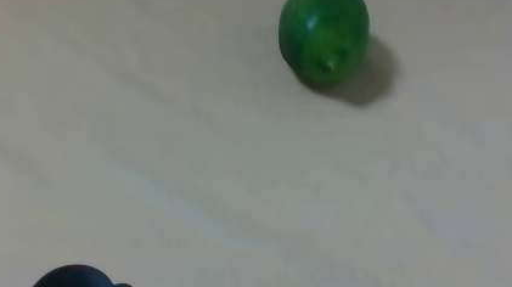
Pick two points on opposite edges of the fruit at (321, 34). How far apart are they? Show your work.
Physical span ≈ 6.3 cm
Edges: (279, 24), (367, 46)
Span in the image = √((367 − 279)² + (46 − 24)²) = 91 px
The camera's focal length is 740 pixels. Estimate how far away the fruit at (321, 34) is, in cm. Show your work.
Distance = focal length × physical span / span in the image = 740 × 6.3 / 91 = 51.2 cm
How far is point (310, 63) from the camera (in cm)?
51.0
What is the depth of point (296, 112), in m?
0.527
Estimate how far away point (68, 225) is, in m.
0.459
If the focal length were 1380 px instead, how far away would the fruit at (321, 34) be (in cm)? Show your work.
Distance = focal length × physical span / span in the image = 1380 × 6.3 / 91 = 95.5 cm
